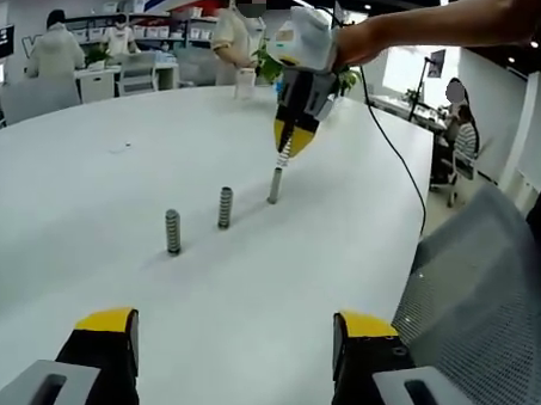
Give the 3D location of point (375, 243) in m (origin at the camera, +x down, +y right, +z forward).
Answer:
(0.062, 0.164, 0.363)

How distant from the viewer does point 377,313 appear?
253 millimetres

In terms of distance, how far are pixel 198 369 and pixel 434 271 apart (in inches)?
14.25

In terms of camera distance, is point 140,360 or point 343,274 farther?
point 343,274

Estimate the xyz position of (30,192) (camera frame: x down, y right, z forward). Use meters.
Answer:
(-0.015, -0.420, 0.293)

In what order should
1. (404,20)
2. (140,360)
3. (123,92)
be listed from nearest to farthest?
(140,360)
(404,20)
(123,92)

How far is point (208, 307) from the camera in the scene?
22.7cm

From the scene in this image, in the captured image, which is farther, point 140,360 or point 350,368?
point 140,360

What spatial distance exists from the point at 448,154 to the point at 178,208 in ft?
10.498

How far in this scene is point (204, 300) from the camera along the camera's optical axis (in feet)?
0.765

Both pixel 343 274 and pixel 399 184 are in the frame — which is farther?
pixel 399 184

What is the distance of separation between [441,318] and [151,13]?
6528 mm

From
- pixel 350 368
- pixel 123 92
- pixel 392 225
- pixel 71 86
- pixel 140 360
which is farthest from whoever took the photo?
pixel 123 92

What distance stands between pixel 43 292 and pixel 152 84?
317.8 cm

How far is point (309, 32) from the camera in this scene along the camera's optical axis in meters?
0.231

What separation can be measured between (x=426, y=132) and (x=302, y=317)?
182.4cm

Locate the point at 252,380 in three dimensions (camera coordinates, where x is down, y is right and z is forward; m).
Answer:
(0.150, -0.010, 0.173)

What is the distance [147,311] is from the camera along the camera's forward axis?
0.205m

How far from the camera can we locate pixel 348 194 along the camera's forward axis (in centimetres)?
47.8

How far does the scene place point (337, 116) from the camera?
113.2cm

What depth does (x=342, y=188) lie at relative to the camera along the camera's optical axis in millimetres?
495

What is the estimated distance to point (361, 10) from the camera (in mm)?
4386

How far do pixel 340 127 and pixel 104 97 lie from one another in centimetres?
270.7
